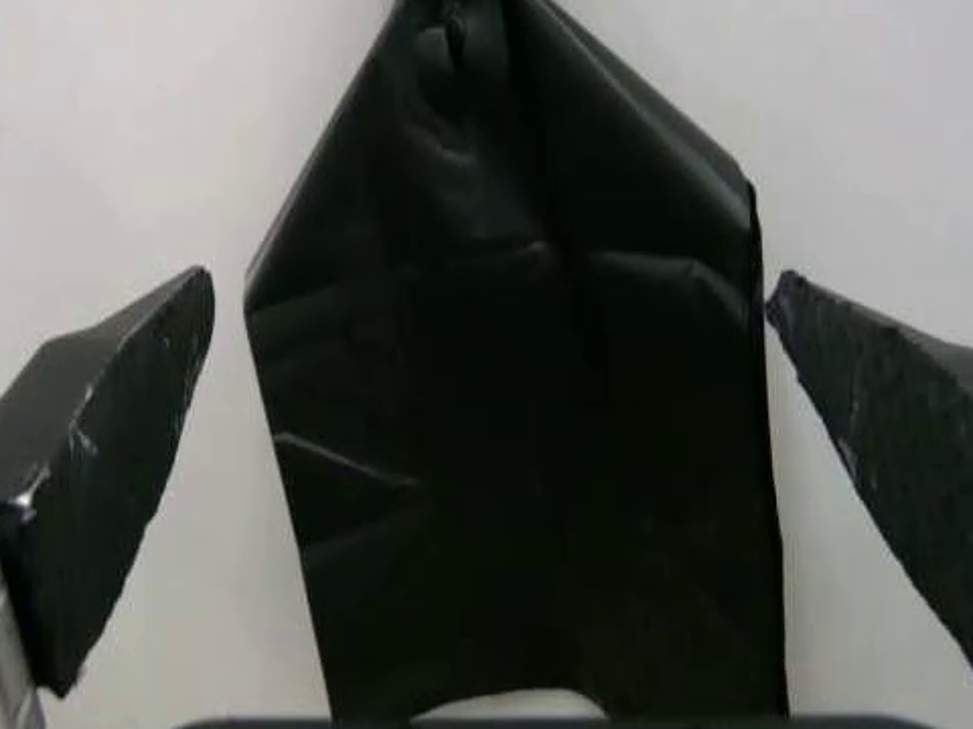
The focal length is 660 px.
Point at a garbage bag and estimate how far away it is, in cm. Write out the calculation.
Pixel: (503, 294)
Edge pixels: (251, 273), (759, 240)
Size in pixels = √((759 - 251)² + (273 - 240)²) = 509 px
Physical size ≈ 27.2 cm
Depth = focal length · physical size / size in pixels = 660 · 27.2 / 509 = 35.3 cm
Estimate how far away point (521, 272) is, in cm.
36.7
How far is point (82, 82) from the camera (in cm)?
49.1
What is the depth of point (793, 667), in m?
0.384
